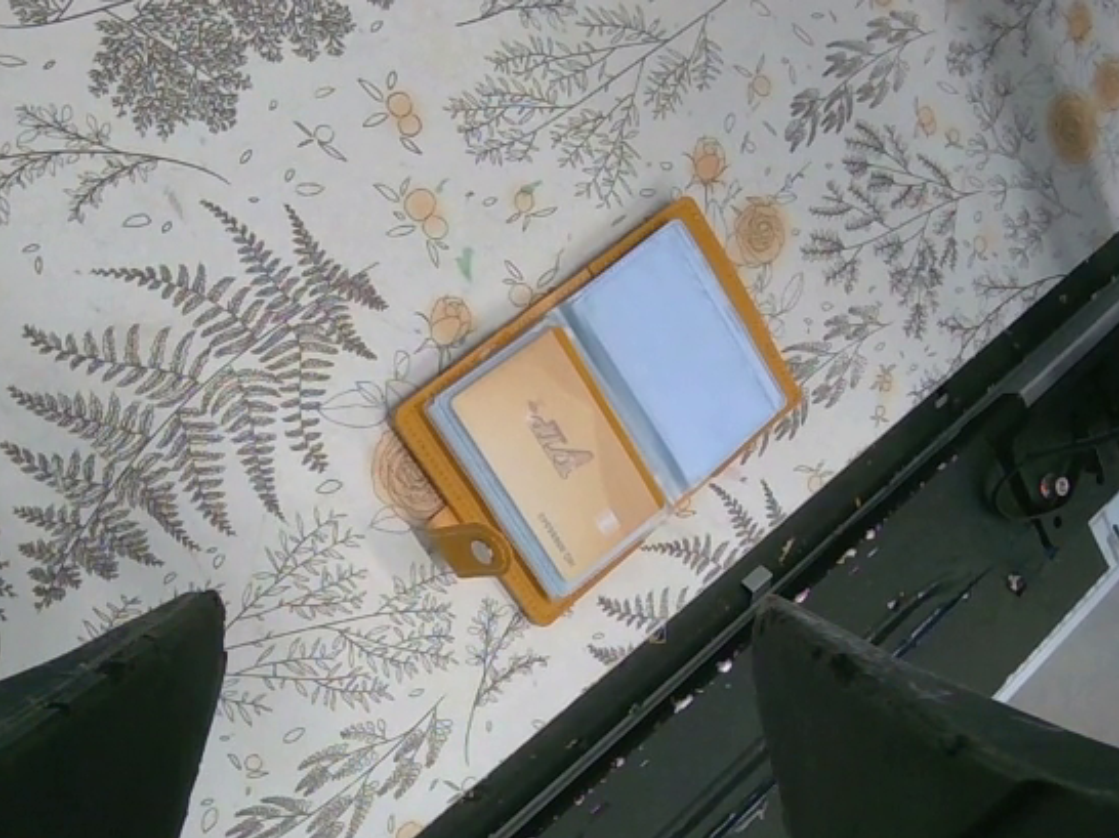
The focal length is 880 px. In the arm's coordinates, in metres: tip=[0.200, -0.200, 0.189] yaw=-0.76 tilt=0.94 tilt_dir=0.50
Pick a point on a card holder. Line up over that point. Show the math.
Card holder: at (595, 410)
Where the gripper would land: (291, 556)
Gap right in the image ≈ 0.114 m
Gap up in the image ≈ 0.056 m
Image right, in the arm's axes = (cos(yaw), sin(yaw)) = (cos(-0.76), sin(-0.76)) = (0.725, -0.689)
Image up, in the arm's axes = (-sin(yaw), cos(yaw)) = (0.689, 0.725)
Move = gap right × image right + gap up × image up = 0.114 × (0.725, -0.689) + 0.056 × (0.689, 0.725) = (0.121, -0.038) m
Goal = tip + move = (0.200, -0.200) + (0.121, -0.038) = (0.321, -0.238) m
Length of the move = √(0.121² + (-0.038)²) = 0.127 m
Lined up before the move (within 0.02 m)? 0.127 ≥ 0.02, so no
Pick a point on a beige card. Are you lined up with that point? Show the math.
Beige card: at (535, 414)
Where the gripper would land: (291, 556)
Gap right in the image ≈ 0.088 m
Gap up in the image ≈ 0.054 m
Image right, in the arm's axes = (cos(yaw), sin(yaw)) = (cos(-0.76), sin(-0.76)) = (0.725, -0.689)
Image up, in the arm's axes = (-sin(yaw), cos(yaw)) = (0.689, 0.725)
Move = gap right × image right + gap up × image up = 0.088 × (0.725, -0.689) + 0.054 × (0.689, 0.725) = (0.101, -0.021) m
Goal = tip + move = (0.200, -0.200) + (0.101, -0.021) = (0.301, -0.221) m
Length of the move = √(0.101² + (-0.021)²) = 0.103 m
Lined up (within 0.02 m)? 0.103 ≥ 0.02, so no
